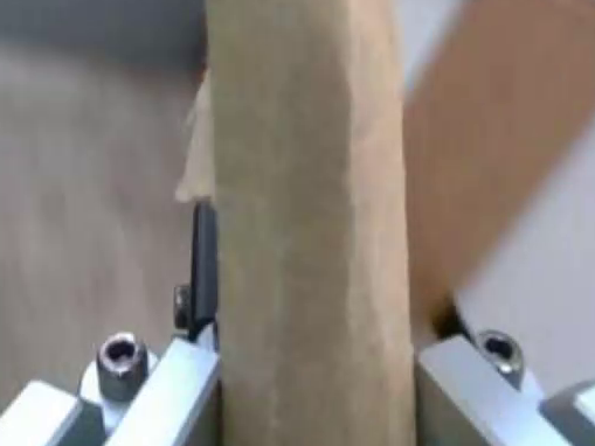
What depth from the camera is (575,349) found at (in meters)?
0.80

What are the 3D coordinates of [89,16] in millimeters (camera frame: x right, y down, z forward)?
(-318, -237, 820)

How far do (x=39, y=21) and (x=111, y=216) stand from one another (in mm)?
274

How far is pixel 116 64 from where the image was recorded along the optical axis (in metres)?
0.89

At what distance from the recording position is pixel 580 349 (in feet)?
2.63

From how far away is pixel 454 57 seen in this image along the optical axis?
0.63 m

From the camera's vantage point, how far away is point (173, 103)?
0.92 meters

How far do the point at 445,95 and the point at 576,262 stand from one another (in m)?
0.29

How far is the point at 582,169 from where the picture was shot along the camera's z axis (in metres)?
0.81

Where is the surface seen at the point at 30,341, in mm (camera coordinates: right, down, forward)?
(-273, 92, 551)

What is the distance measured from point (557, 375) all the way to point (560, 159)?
0.22m

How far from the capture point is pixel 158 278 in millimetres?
695

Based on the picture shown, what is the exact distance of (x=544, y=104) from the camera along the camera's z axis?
746 millimetres

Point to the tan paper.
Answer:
[301,174]

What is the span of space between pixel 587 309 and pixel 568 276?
40 mm
